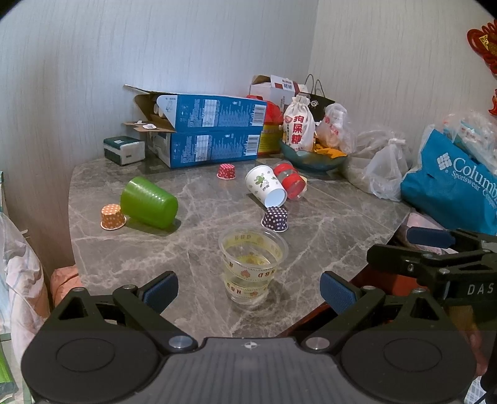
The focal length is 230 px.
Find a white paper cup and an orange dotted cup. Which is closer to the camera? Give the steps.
White paper cup: at (261, 181), depth ≈ 45.8 cm
Orange dotted cup: at (112, 218), depth ≈ 33.3 cm
Depths: 33.3 < 45.8
Answer: orange dotted cup
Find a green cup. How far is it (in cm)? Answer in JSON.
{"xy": [143, 201], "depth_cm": 33.4}
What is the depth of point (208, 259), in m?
0.319
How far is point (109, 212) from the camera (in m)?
0.334
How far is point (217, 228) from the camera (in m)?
0.386
